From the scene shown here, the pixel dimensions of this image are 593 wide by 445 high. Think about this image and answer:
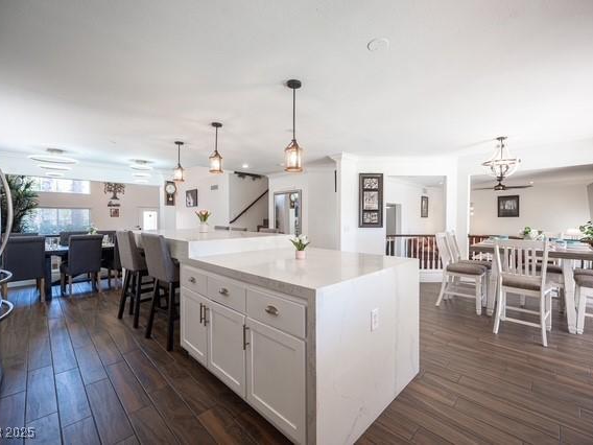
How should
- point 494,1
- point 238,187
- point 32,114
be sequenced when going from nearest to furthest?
point 494,1 < point 32,114 < point 238,187

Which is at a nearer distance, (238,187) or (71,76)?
(71,76)

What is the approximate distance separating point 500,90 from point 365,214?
3147 mm

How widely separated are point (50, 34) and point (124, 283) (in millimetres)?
2700

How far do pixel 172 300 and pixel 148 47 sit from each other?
6.90ft

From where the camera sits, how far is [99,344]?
279 cm

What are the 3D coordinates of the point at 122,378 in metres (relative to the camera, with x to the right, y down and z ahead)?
(-1.36, 1.23, 2.19)

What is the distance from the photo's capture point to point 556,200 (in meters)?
7.63

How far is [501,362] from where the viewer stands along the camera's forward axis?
2.29 m

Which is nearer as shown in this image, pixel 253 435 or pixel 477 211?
pixel 253 435

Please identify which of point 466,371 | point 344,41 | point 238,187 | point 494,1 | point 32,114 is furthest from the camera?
point 238,187

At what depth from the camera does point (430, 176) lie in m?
5.32

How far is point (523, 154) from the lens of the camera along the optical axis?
452cm

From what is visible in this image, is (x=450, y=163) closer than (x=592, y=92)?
No

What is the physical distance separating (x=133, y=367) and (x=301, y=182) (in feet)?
16.9

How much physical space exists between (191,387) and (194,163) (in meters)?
5.24

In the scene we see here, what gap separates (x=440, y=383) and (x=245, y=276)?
67.8 inches

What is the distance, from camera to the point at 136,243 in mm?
3421

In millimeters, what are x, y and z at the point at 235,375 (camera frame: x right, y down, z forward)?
(-403, 1024, 1829)

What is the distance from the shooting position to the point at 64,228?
1138 centimetres

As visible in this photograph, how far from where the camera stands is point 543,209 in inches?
308

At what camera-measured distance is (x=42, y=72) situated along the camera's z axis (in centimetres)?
236

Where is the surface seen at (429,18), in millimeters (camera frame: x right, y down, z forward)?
(794, -1213, 1570)
